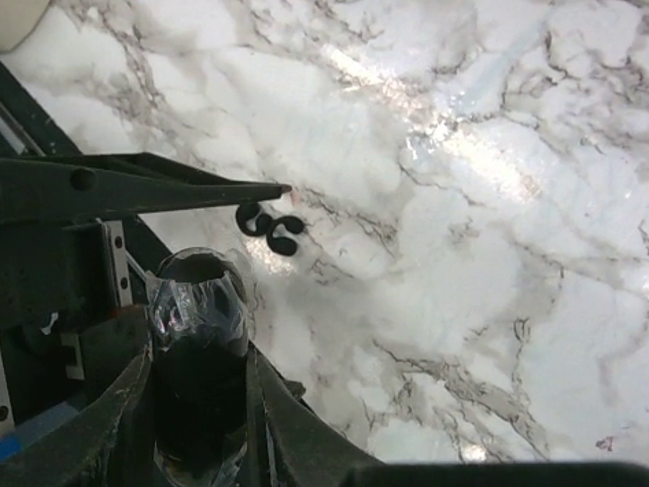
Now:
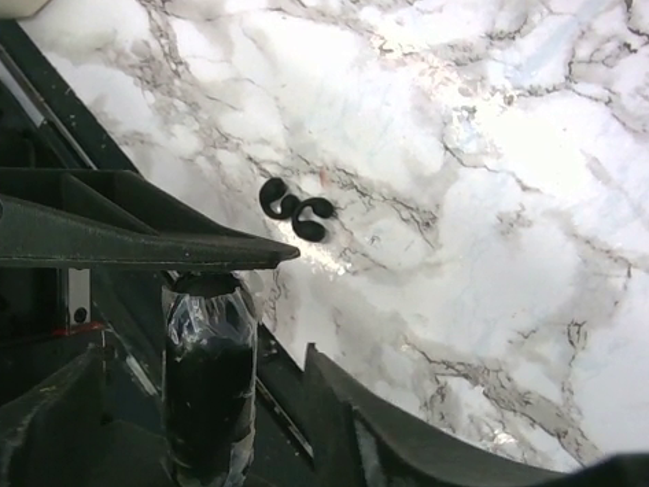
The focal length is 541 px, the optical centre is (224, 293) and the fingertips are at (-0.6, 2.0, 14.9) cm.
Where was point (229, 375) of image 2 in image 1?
[219, 364]
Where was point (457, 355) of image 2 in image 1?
[420, 354]
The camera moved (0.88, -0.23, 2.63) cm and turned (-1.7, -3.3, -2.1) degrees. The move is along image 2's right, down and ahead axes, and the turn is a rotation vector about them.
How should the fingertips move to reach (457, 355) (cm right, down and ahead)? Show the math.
Match in image 1: (420, 354)
Lens distortion: small
Without the rotation = (420, 354) rotated by (1.7, 3.3, 2.1) degrees = (453, 347)
Shift in y = 347 − 355 = -8 px, too small to triangulate
Depth by eye ≈ 28.2 cm
Right of the camera = (x − centre x) × depth ÷ focal length = (457 − 224) × 28.2 ÷ 541 = 12.1 cm
Down from the camera = (y − centre y) × depth ÷ focal length = (355 − 293) × 28.2 ÷ 541 = 3.2 cm
From the fingertips = (right, down, depth) − fingertips = (12.1, 3.2, 28.2) − (-0.6, 2.0, 14.9) = (12.7, 1.2, 13.3) cm
Would closing now pinch that exact spot? no
